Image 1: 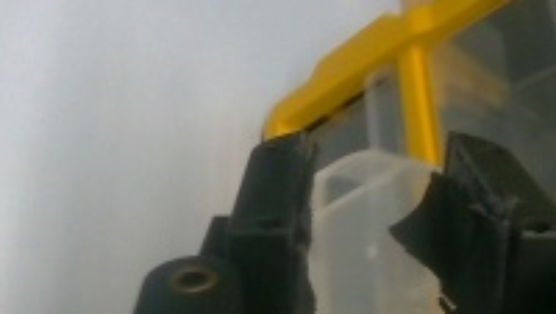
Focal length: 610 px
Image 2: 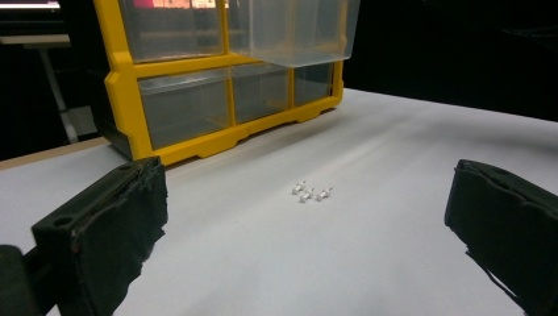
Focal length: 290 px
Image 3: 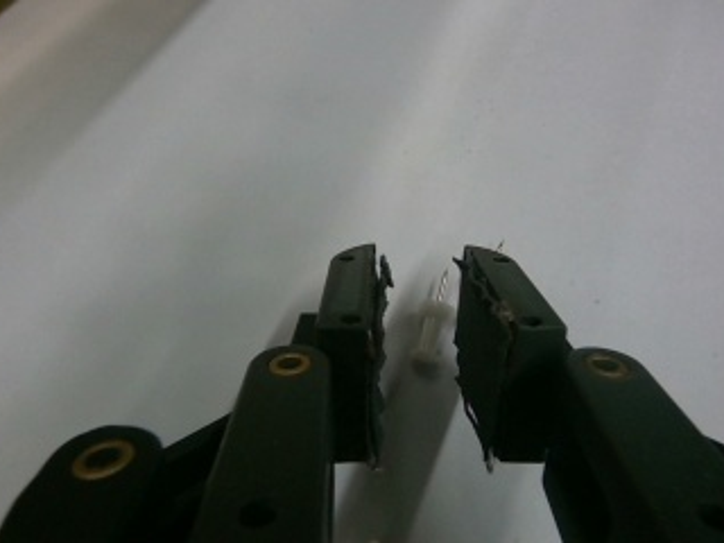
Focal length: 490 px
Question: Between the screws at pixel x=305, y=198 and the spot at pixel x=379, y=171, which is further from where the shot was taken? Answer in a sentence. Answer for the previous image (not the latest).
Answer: Depth comparison of the spot at pixel x=379, y=171 and the screws at pixel x=305, y=198: the farther is the spot at pixel x=379, y=171.

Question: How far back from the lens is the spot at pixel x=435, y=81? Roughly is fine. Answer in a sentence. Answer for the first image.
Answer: By my estimate, the spot at pixel x=435, y=81 is 11 inches from the camera.

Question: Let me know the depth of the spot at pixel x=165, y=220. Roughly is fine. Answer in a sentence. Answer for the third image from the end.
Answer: The image puts the spot at pixel x=165, y=220 at a depth of 12 inches.

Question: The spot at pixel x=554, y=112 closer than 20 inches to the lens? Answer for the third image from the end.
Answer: Yes

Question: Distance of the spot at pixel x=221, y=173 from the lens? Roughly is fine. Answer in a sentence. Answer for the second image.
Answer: The spot at pixel x=221, y=173 lies at roughly 13 inches from the camera.

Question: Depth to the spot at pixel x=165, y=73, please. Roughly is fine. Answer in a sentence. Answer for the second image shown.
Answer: The spot at pixel x=165, y=73 has a depth from the camera of 12 inches.

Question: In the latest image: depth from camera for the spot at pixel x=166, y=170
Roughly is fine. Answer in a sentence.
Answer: Measured from the camera, the spot at pixel x=166, y=170 is 5 inches away.

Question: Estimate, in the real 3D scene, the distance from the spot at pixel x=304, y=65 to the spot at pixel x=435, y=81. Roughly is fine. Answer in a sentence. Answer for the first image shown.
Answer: Between the spot at pixel x=304, y=65 and the spot at pixel x=435, y=81, the distance is 6 inches.

